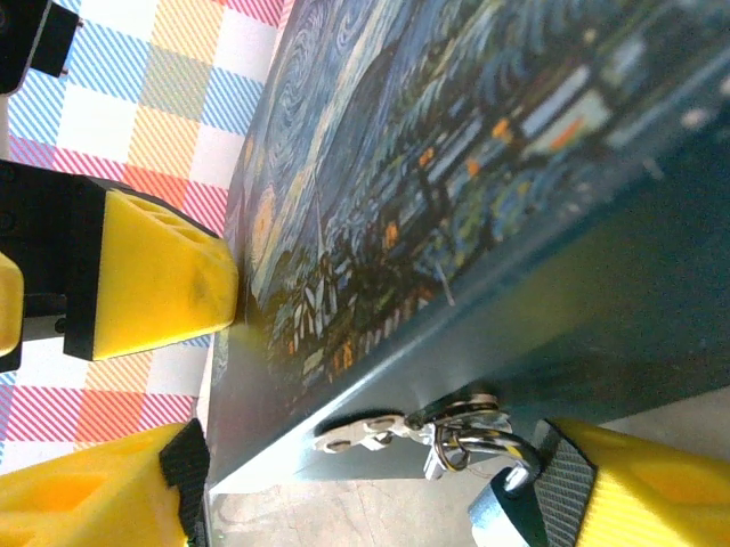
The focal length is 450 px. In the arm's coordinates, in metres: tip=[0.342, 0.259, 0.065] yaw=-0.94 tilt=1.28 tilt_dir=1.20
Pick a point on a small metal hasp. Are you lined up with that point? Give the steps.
Small metal hasp: at (365, 431)
Spot straight below the gripper: (366, 443)
Offset right in the image ≈ 0.014 m
Offset up in the image ≈ 0.001 m
Image right, in the arm's axes = (cos(yaw), sin(yaw)) = (cos(-0.94), sin(-0.94)) = (0.590, -0.808)
Image up, in the arm's axes = (-sin(yaw), cos(yaw)) = (0.808, 0.590)
Move = offset right × image right + offset up × image up = 0.014 × (0.590, -0.808) + 0.001 × (0.808, 0.590) = (0.009, -0.011) m
Goal = tip + move = (0.342, 0.259) + (0.009, -0.011) = (0.351, 0.248) m
Distance to move = √(0.009² + (-0.011)²) = 0.014 m
Lined up (within 0.02 m)? 0.014 < 0.02, so yes
